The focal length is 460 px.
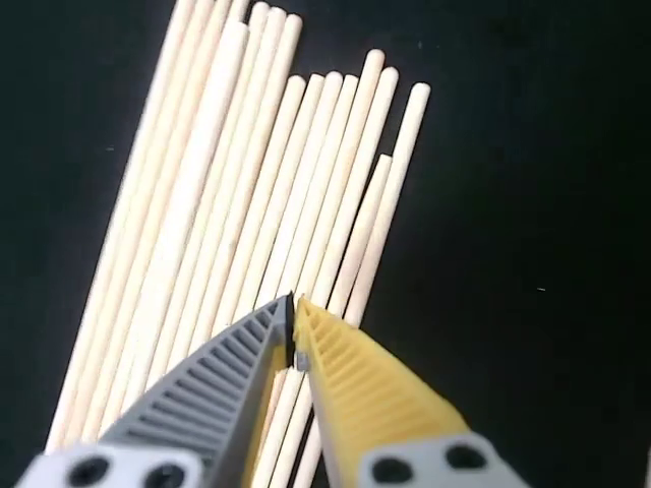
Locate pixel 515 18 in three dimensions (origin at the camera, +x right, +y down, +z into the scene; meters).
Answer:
(0.062, -0.068, 0.143)

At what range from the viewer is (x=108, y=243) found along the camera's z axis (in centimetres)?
15.6

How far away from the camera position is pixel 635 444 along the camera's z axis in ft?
0.493

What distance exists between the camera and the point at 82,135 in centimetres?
15.6

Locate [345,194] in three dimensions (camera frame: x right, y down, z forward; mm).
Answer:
(10, -14, 149)

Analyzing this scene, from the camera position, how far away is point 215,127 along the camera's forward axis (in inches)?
5.96

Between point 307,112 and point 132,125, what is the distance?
59mm

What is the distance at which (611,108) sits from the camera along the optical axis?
0.470 ft

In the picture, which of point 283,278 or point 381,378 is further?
point 283,278

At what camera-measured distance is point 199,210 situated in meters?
0.153

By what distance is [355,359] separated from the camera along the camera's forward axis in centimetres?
10.6

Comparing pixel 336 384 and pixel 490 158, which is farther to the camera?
pixel 490 158

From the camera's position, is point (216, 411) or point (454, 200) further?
point (454, 200)

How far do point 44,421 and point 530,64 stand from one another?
20.4cm

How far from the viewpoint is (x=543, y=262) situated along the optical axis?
5.82 inches

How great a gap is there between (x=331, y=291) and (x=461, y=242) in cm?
4.5

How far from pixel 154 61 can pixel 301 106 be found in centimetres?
5.1

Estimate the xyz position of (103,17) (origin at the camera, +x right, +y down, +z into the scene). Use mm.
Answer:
(-70, -73, 153)

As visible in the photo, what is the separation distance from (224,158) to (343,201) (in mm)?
42

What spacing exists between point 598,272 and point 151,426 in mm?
137

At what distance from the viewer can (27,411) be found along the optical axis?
0.166 meters
